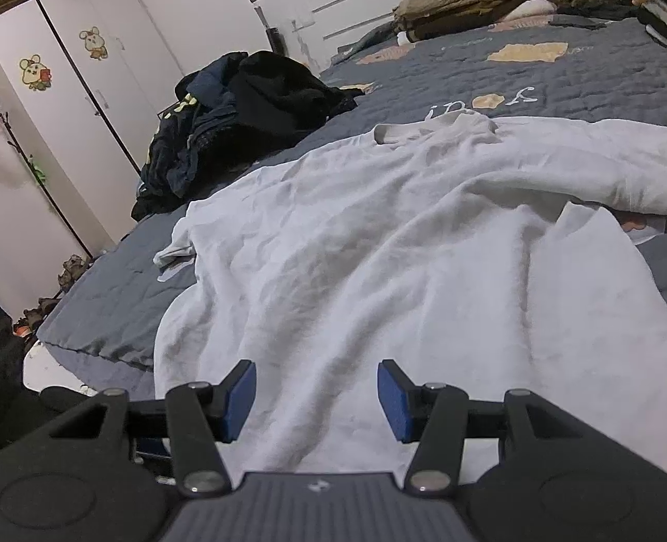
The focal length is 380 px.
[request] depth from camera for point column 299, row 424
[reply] 249 millimeters.
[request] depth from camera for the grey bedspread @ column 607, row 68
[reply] 494 millimeters.
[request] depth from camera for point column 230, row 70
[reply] 802 millimeters.
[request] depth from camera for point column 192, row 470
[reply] 57 millimeters.
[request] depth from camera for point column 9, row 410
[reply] 183 millimeters.
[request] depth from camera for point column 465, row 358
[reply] 228 millimeters.
